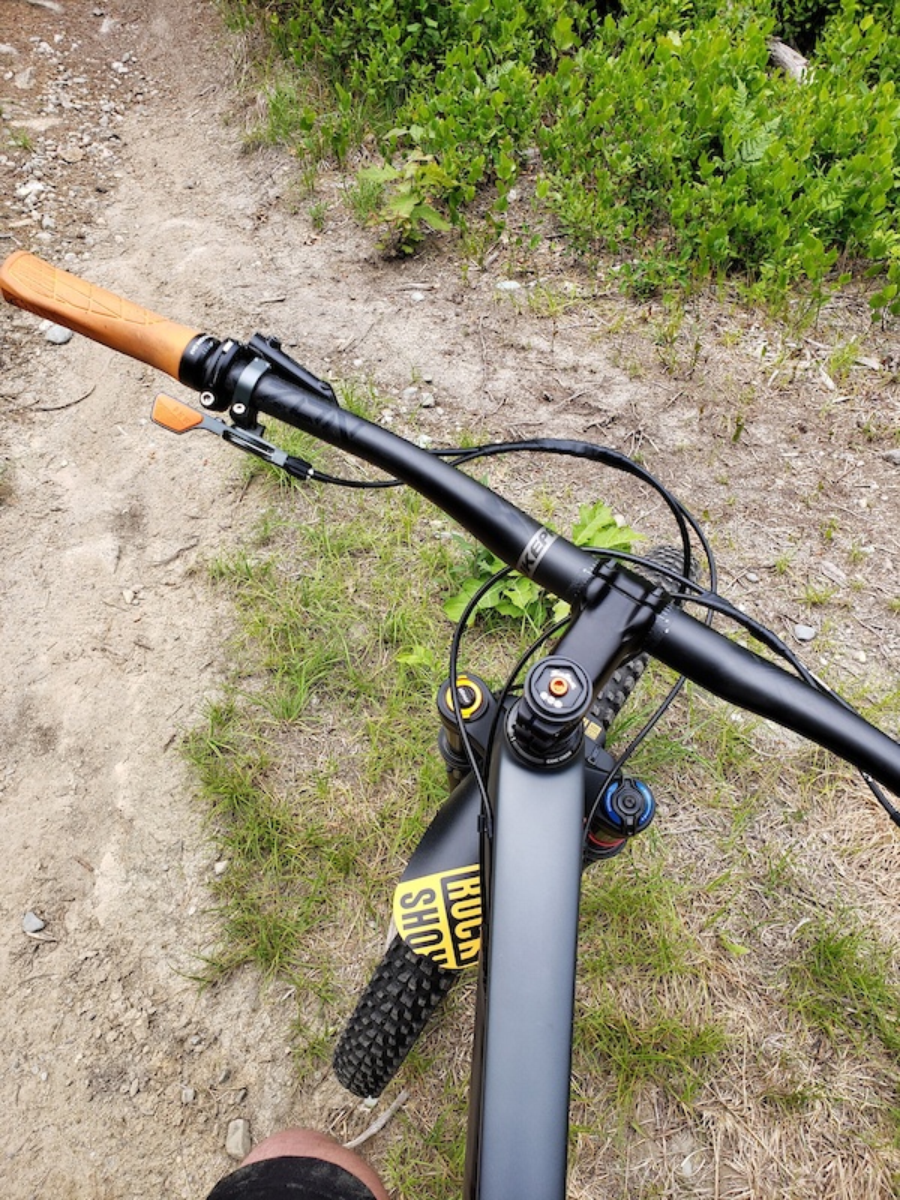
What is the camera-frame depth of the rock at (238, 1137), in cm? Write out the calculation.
Edge pixels: (240, 1118), (237, 1161)
True span across the line of sight ≈ 5.7 cm
Span in pixels = sqrt((240 - 237)^2 + (1161 - 1118)^2) = 43 px
Focal length ≈ 900 px
Depth = focal length * true span / span in pixels = 900 * 5.7 / 43 = 119.3 cm
